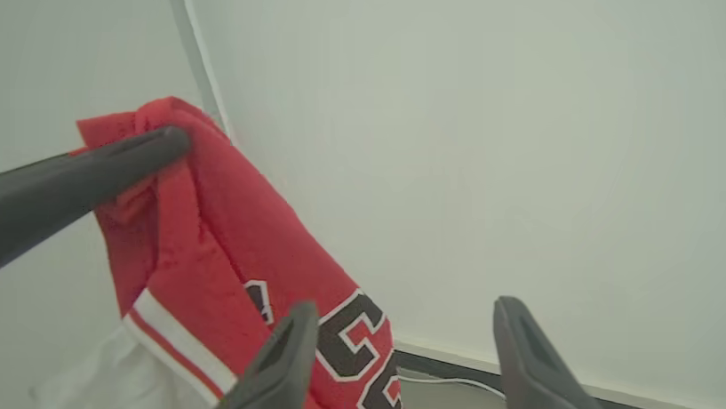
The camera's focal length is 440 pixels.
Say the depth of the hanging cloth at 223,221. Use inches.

The depth of the hanging cloth at 223,221 is 7.0 inches.

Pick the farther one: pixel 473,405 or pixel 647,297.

Comparing pixel 647,297 and pixel 473,405, the more distant object is pixel 473,405.

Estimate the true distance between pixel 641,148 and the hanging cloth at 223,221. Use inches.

The vector from pixel 641,148 to the hanging cloth at 223,221 has a length of 19.7 inches.

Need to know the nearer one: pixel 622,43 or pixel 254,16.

Out of pixel 622,43 and pixel 254,16, closest to the camera is pixel 622,43.

